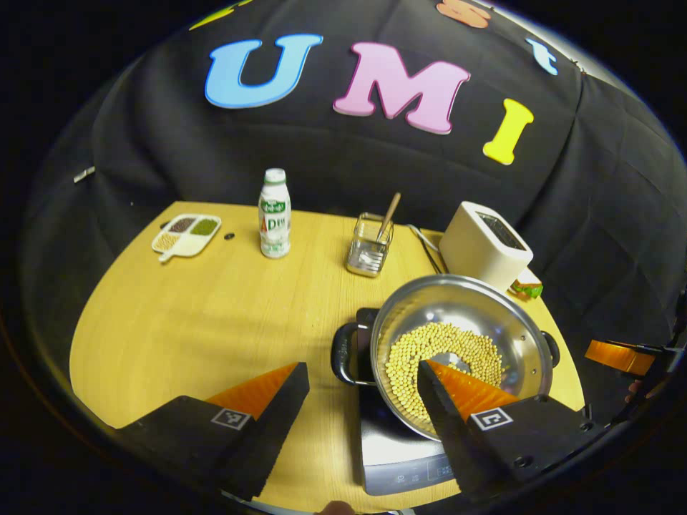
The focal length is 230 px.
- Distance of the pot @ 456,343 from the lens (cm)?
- 29.6 centimetres
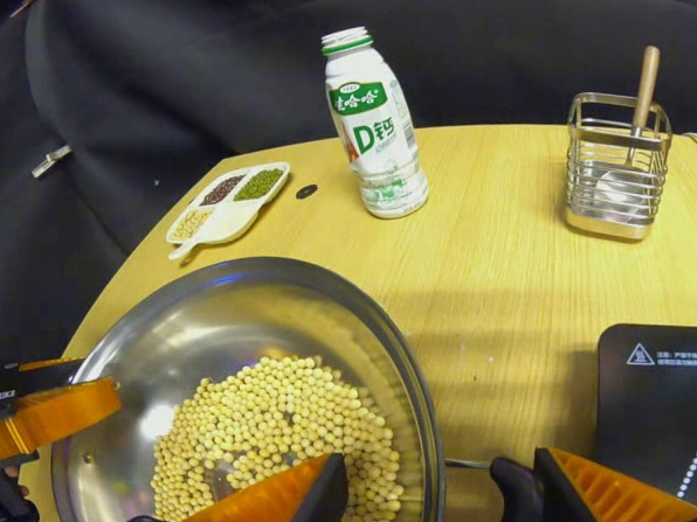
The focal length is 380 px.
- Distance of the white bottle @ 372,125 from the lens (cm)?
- 29.5 centimetres
